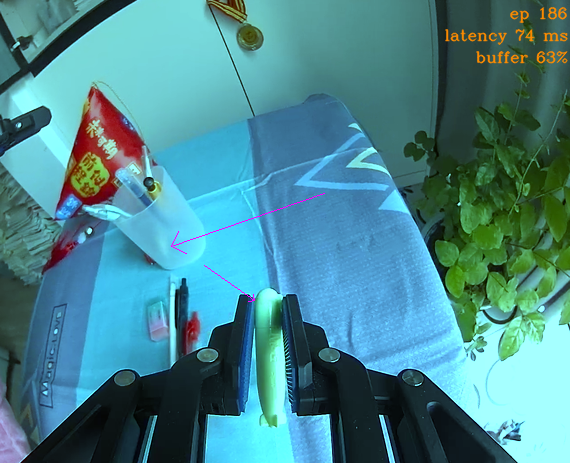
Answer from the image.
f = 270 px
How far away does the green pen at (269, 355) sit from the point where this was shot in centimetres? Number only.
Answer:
11.3
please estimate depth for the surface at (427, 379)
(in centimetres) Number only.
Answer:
6.3
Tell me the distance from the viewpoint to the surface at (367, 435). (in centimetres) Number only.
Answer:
4.6
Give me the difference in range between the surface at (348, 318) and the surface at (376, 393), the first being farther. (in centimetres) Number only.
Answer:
15.0
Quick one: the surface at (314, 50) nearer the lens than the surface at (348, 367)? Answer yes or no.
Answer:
no
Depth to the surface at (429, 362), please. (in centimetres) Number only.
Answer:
17.3
